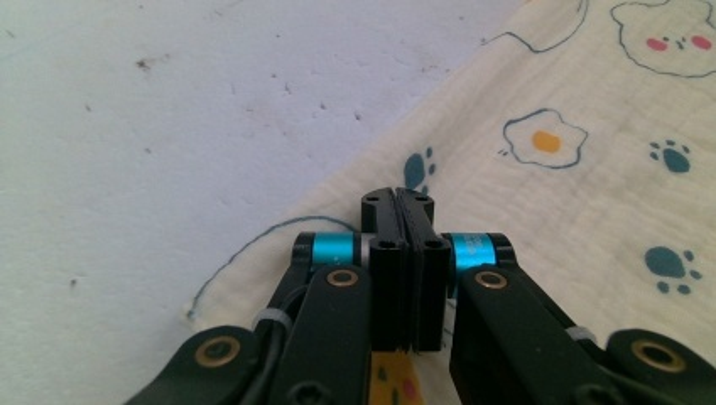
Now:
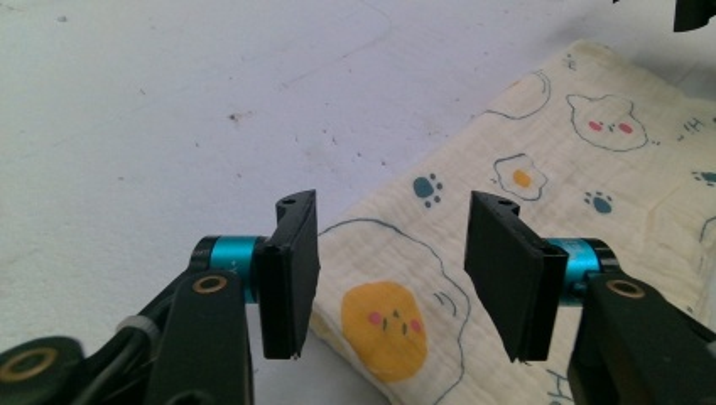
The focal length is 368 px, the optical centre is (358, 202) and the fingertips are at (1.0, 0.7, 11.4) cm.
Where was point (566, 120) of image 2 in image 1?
[612, 43]
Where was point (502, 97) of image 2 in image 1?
[523, 13]
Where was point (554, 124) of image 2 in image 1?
[594, 52]
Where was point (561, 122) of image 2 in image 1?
[604, 47]
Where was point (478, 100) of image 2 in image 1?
[492, 16]
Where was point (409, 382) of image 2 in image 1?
out of view
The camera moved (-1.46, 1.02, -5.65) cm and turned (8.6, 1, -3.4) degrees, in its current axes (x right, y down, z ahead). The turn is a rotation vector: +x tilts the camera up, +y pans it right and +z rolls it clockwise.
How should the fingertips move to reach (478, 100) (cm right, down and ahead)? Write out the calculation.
Same point in image 1: (492, 16)
Lens distortion: small
Without the rotation = (492, 16) rotated by (-8.6, -1, 3.4) degrees = (486, 89)
Shift in y = 89 - 100 = -11 px
Pixels from centre = 89 - 202 = -113 px
Depth = (focal length * move down - pixels from centre * move ahead) / shift = (368 * 1.02 - (-113) * (-5.65)) / (-11) = (375.36 - 638.45) / (-11) = -263.09 / (-11) = 23.9 cm
Right of the camera = (x - centre x) * depth / focal length = (478 - 358) * 23.9 / 368 = 7.8 cm
Down from the camera = (y - centre y) * depth / focal length = (100 - 202) * 23.9 / 368 = -6.6 cm
Offset = (right, down, depth) - fingertips = (7.8, -6.6, 23.9) - (1.0, 0.7, 11.4) = (6.8, -7.3, 12.5) cm
Between the fingers? no
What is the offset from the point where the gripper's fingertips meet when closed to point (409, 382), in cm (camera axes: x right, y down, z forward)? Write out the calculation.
Same point in image 1: out of view, so can't triangulate
Depth by eye ≈ 12.5 cm
Right of the camera = (x - centre x) * depth / focal length = (409 - 358) * 12.5 / 368 = 1.7 cm
Down from the camera = (y - centre y) * depth / focal length = (382 - 202) * 12.5 / 368 = 6.1 cm
Offset = (right, down, depth) - fingertips = (1.7, 6.1, 12.5) - (1.0, 0.7, 11.4) = (0.7, 5.4, 1.1) cm
Between the fingers? no
